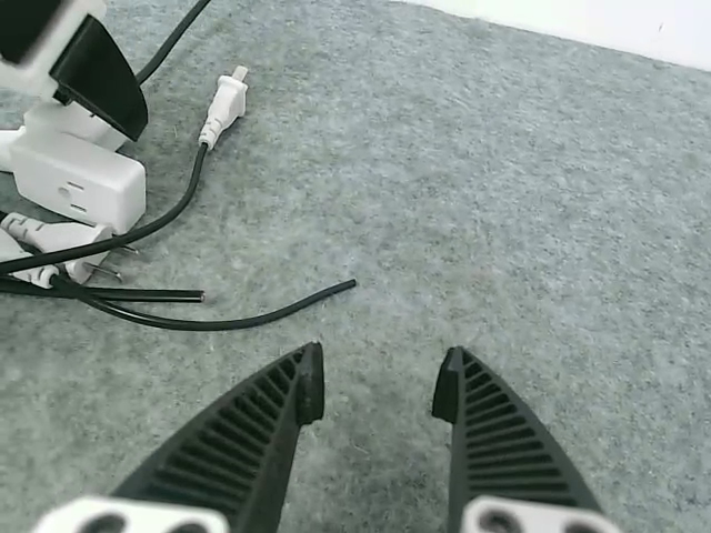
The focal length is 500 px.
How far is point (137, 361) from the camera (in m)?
0.18
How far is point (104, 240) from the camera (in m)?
0.20
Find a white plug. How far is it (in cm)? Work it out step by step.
Location: (229, 101)
Edge pixels: (211, 103), (244, 114)
Apparent size = sqrt((244 - 211)**2 + (114 - 103)**2) = 35 px
Real size ~ 1.9 cm
Distance = focal length * real size / apparent size = 500 * 1.9 / 35 = 27.1 cm
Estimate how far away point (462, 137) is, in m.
0.30
